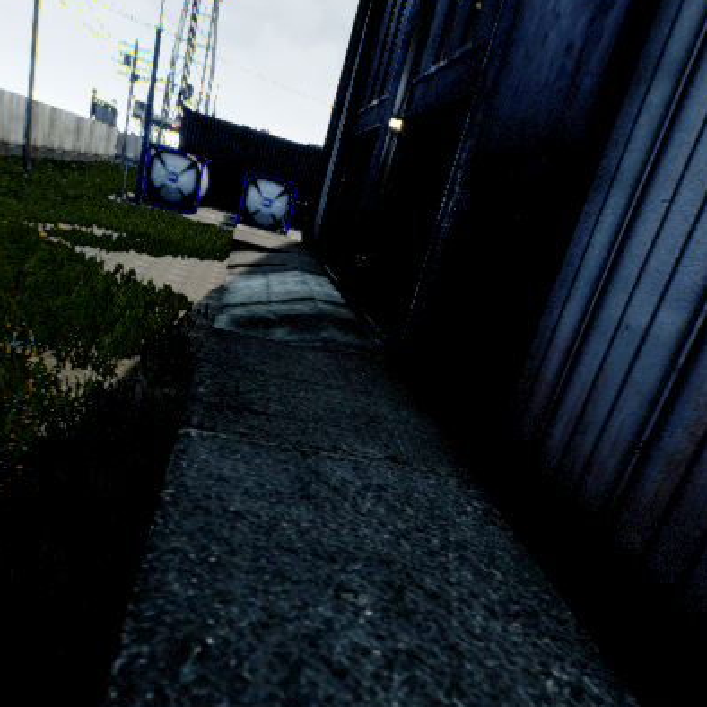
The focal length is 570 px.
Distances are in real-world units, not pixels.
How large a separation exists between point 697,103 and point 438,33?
28.5 feet

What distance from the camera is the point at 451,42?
1114 cm

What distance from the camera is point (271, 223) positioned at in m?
34.0

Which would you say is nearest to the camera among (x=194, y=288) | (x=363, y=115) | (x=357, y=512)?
(x=357, y=512)

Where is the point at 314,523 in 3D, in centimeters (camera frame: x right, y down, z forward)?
(-30, 133, 434)

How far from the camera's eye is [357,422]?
6.71m

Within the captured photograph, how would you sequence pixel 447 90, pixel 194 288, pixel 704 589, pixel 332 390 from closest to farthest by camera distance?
pixel 704 589 → pixel 332 390 → pixel 447 90 → pixel 194 288

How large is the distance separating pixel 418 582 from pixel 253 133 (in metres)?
46.4

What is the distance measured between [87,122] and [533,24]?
52.9 m

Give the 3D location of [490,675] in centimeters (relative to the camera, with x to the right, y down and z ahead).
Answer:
(81, 191, 322)

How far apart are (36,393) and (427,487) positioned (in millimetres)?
4528

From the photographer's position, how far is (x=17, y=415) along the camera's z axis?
18.8ft

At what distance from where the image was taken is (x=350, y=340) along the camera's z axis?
35.4 feet

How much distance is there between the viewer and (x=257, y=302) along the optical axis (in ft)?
45.7

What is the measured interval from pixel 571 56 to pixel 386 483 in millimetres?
5258

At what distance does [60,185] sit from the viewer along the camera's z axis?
27560mm

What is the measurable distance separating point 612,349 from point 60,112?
49.5 metres

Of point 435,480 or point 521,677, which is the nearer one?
point 521,677

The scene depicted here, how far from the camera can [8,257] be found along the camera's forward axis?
11.5 meters

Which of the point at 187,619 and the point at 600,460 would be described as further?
the point at 600,460

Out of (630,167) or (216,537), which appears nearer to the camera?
(216,537)

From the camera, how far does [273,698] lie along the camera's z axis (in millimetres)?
2684

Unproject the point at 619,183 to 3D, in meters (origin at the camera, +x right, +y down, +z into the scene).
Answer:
(2.43, -1.52, 5.41)
